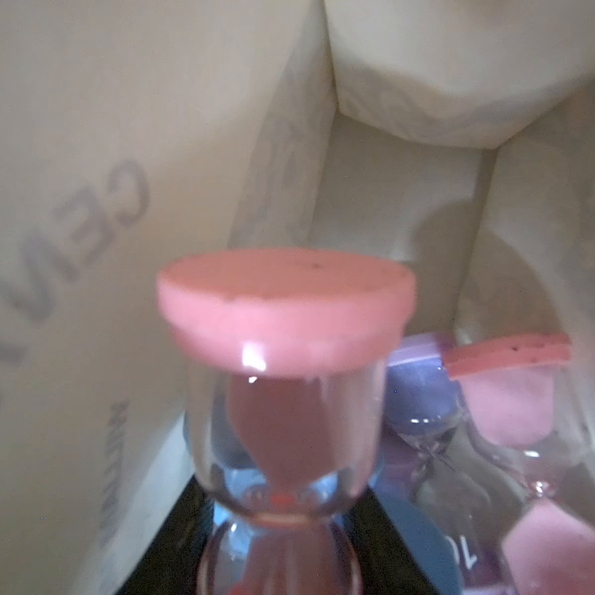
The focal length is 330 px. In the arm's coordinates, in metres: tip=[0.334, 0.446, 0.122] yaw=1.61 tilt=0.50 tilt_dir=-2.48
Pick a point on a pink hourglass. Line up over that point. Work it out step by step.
Pink hourglass: at (528, 430)
Where the gripper would land: (288, 488)
Gap right in the image ≈ 0.074 m
Gap up in the image ≈ 0.006 m
Image right, in the arm's axes = (cos(yaw), sin(yaw)) = (cos(1.61), sin(1.61)) = (-0.039, 0.999)
Image up, in the arm's axes = (-sin(yaw), cos(yaw)) = (-0.999, -0.039)
Move = gap right × image right + gap up × image up = 0.074 × (-0.039, 0.999) + 0.006 × (-0.999, -0.039) = (-0.009, 0.074) m
Target = tip + move = (0.334, 0.446) + (-0.009, 0.074) = (0.325, 0.520) m
Length of the move = √((-0.009)² + 0.074²) = 0.075 m
Lined up before the move (within 0.02 m)? 0.075 ≥ 0.02, so no
